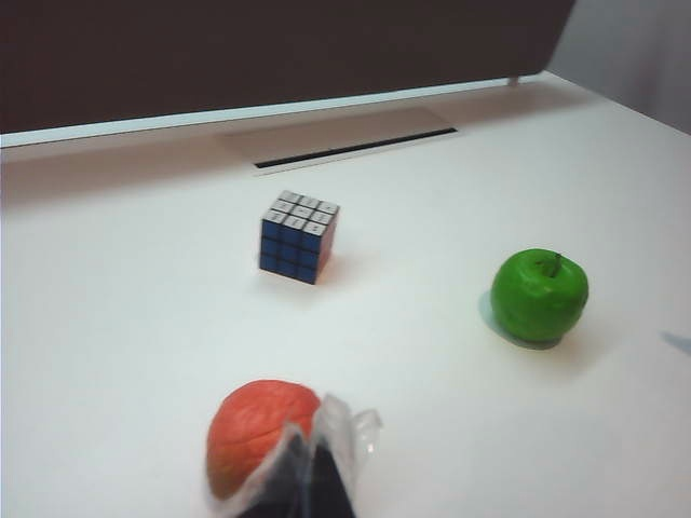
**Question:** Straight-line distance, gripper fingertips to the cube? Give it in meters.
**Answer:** 0.349m

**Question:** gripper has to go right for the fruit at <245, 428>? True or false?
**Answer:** False

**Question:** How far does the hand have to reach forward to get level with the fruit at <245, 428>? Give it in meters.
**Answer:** 0.116m

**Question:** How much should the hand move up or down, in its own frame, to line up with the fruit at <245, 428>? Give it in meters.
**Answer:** Down: 0.122m

